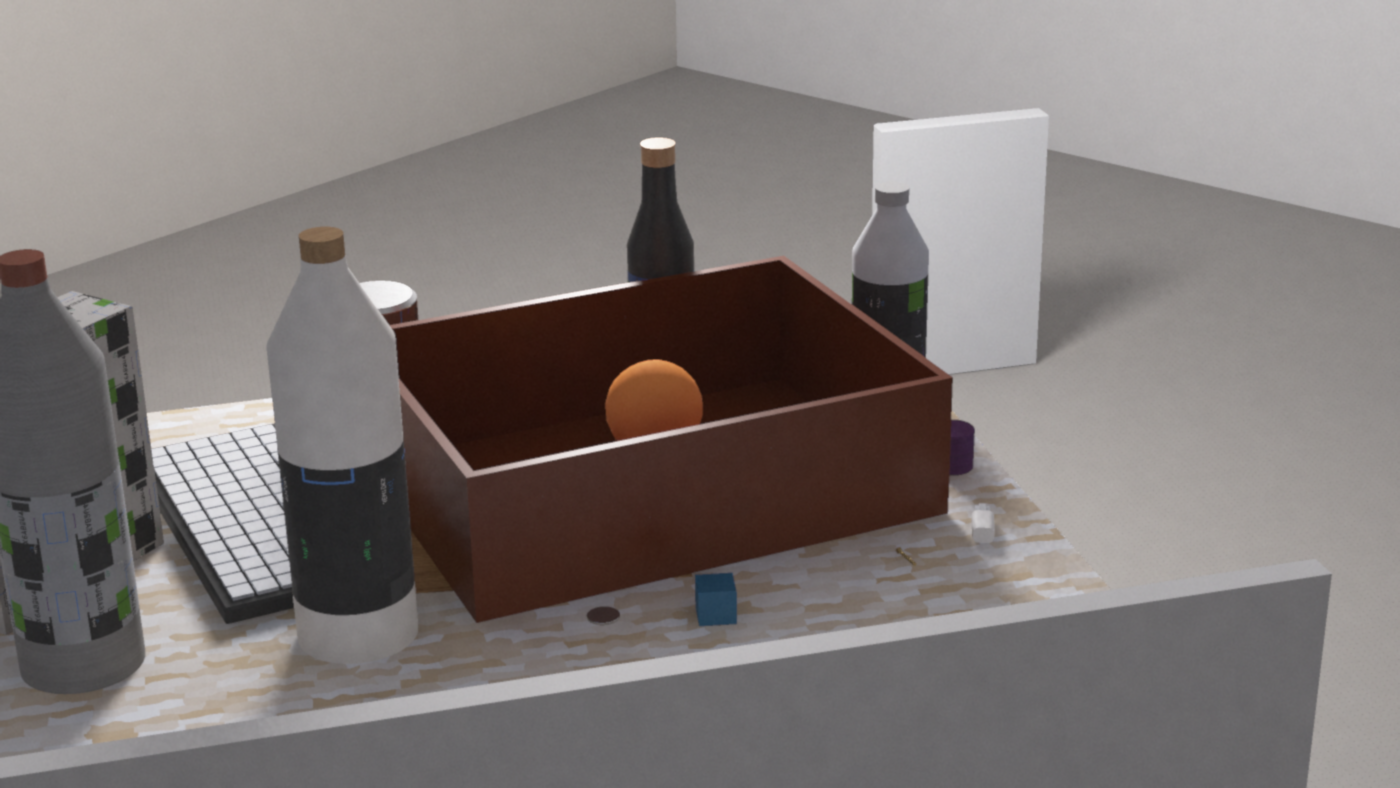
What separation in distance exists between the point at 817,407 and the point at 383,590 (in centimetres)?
35.9

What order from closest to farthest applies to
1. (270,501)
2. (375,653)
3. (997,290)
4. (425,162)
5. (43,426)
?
(43,426) → (375,653) → (270,501) → (997,290) → (425,162)

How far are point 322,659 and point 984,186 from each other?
8.818 ft

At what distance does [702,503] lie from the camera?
1.650 m

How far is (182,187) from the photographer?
4997mm

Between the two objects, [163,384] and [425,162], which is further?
[425,162]

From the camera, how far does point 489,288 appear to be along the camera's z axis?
15.298 ft

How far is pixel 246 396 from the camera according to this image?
417.0 centimetres

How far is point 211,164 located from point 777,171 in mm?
1356

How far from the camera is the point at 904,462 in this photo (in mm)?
1715

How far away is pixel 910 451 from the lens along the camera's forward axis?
1714mm

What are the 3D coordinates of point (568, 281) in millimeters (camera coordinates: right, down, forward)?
(-284, -243, 4693)

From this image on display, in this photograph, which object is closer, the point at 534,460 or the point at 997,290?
the point at 534,460

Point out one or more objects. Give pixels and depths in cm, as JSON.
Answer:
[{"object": "coin", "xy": [603, 615], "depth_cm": 161.2}]

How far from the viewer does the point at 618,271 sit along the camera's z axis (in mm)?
4742

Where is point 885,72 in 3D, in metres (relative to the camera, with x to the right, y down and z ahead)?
(0.488, -0.846, 5.728)

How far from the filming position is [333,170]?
5.332 meters

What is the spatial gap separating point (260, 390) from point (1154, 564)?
1745mm
